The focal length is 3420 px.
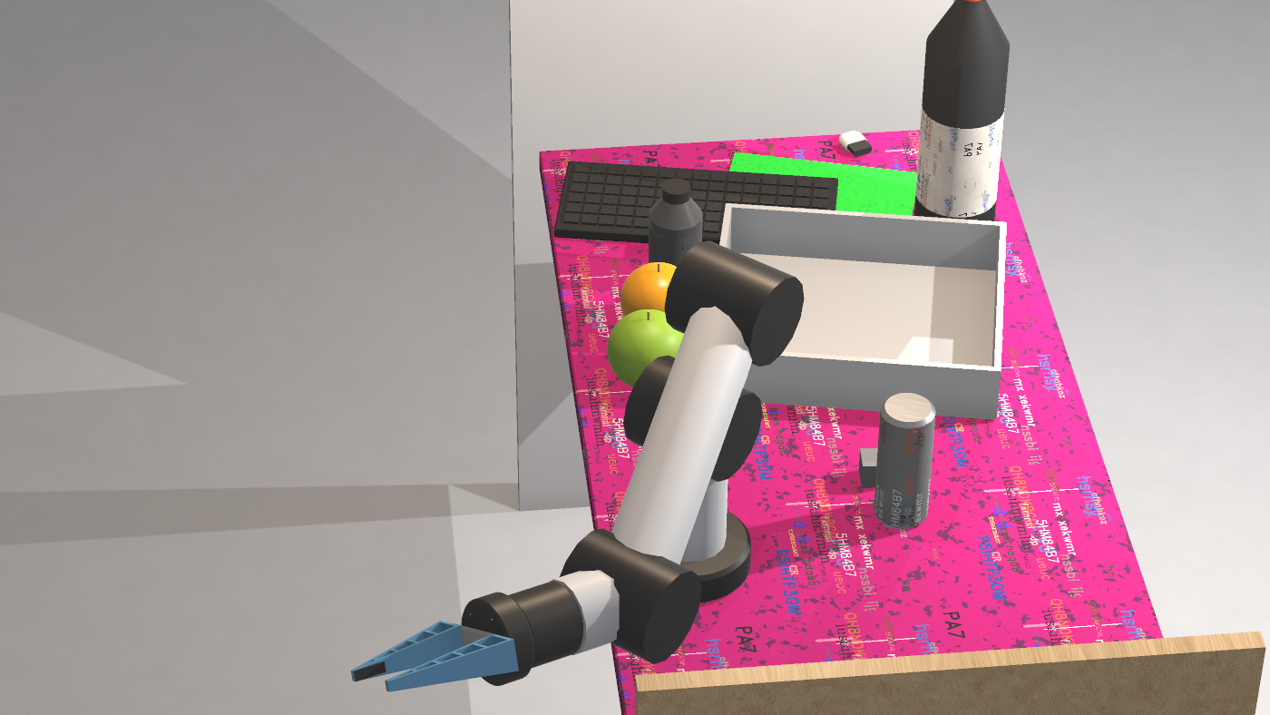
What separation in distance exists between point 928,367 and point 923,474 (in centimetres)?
17.3

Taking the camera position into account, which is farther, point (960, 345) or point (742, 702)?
point (960, 345)

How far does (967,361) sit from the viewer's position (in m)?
3.54

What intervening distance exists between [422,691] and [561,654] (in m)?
1.36

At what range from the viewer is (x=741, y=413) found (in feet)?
10.34

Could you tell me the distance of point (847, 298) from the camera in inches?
142.67

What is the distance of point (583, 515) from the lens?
454.3 cm

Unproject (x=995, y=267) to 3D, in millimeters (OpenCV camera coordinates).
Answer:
(386, -97, 3661)

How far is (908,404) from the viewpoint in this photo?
327.8cm

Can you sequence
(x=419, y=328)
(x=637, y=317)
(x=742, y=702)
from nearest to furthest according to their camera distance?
(x=742, y=702)
(x=637, y=317)
(x=419, y=328)

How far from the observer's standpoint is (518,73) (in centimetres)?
412.3

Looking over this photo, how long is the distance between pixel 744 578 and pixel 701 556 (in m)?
0.05

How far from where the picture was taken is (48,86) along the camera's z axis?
5.34m

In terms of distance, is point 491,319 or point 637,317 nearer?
point 637,317

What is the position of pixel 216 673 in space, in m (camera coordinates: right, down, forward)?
(-0.527, 0.398, 4.299)

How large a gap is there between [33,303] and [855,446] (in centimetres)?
183.2

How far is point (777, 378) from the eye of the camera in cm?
346.7
